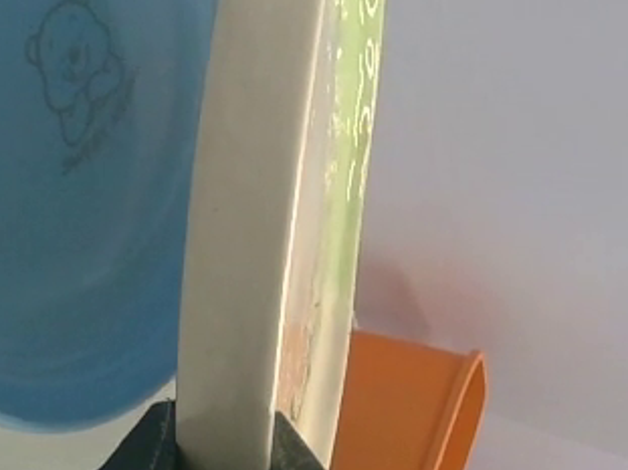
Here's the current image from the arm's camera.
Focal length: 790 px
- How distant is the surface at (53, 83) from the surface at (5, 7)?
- 2.7 cm
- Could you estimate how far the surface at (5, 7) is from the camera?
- 18.9 cm
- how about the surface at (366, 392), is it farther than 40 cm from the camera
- yes
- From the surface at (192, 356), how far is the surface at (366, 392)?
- 69.9 cm
